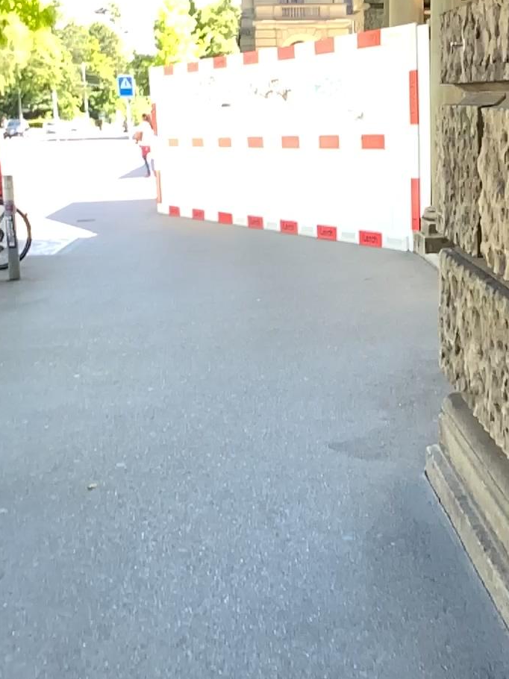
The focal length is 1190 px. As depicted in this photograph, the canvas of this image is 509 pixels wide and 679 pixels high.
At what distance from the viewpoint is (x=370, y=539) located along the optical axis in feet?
12.6

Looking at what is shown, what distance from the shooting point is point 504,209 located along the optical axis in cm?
312

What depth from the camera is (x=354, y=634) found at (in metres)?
3.15

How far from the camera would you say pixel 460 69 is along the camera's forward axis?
362 centimetres

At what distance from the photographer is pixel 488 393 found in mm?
3511

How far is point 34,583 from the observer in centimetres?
370

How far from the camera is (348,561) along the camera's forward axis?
367 cm
